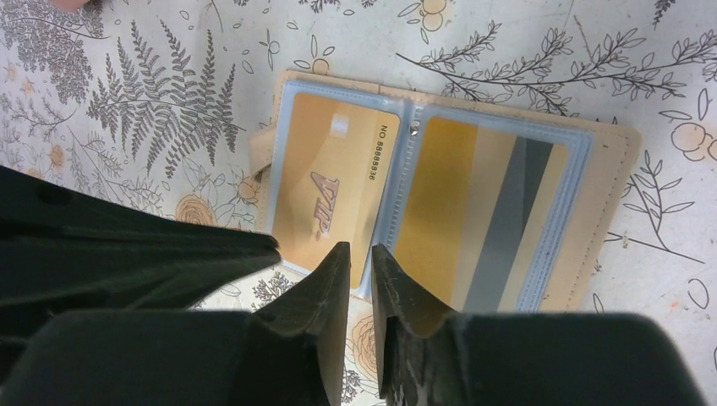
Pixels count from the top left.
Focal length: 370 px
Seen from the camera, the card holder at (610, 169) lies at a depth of 0.133 meters.
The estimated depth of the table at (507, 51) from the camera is 0.143 meters.
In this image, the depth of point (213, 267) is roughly 0.145 meters.
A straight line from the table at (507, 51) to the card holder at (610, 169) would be 0.059 meters long.
